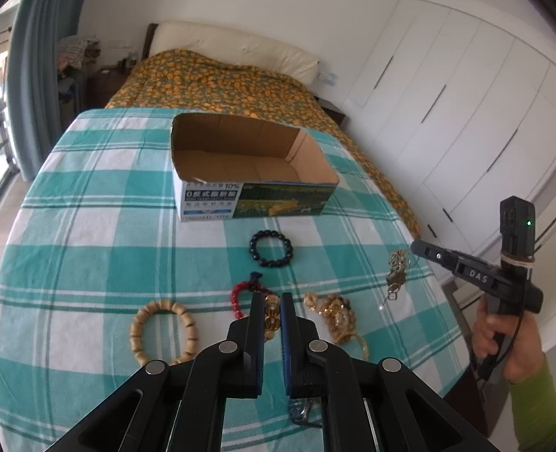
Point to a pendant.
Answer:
(397, 277)

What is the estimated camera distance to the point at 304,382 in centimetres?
6.1

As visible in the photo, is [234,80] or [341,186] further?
[234,80]

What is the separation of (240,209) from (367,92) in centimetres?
273.7

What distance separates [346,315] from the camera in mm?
334

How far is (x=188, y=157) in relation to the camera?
0.45m

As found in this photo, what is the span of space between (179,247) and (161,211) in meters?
0.07

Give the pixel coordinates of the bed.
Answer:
(80, 254)

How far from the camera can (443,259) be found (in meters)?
0.21

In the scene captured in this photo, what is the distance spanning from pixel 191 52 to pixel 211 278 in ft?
6.84

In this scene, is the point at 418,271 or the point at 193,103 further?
the point at 193,103

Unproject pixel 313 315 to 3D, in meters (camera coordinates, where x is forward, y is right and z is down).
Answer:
(0.323, 0.052, 0.128)

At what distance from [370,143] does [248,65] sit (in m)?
1.51

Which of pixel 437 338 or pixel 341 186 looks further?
pixel 341 186

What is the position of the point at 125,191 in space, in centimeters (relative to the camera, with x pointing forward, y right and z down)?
(34.2, -25.7, -6.1)

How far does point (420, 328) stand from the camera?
376 millimetres

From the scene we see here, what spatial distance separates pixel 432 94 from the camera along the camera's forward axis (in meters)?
1.62

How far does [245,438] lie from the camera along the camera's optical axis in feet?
0.59

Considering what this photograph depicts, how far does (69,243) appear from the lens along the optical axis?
0.24 m
